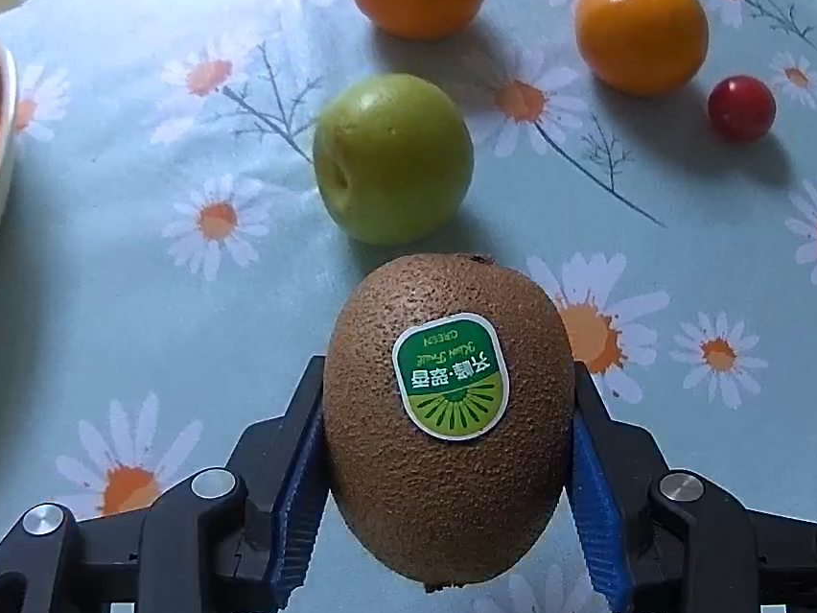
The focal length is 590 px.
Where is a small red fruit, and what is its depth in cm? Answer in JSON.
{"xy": [738, 106], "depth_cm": 22.6}
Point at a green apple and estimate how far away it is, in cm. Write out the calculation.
Position in the image: (392, 140)
Edges: (366, 78), (418, 237)
Size in the image = √((418 - 366)² + (237 - 78)²) = 167 px
Actual size ≈ 5.0 cm
Distance = focal length × actual size / size in the image = 590 × 5.0 / 167 = 17.7 cm
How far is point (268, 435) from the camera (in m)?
0.091
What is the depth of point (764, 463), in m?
0.170
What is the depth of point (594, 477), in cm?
8.2
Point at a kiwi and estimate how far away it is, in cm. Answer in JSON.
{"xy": [445, 474], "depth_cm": 8.8}
